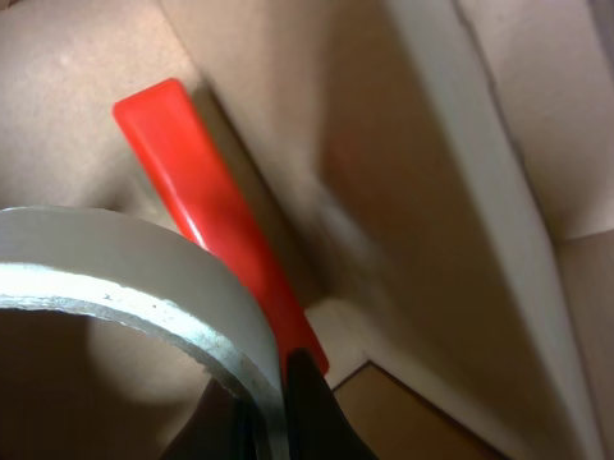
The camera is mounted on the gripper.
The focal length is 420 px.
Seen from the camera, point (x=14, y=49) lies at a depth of 12.0 cm.
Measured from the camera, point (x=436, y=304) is 10.7 cm away.
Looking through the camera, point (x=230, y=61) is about 11.6 cm away.
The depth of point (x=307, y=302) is 16.9 cm.
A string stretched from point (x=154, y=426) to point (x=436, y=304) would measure 11.3 cm.
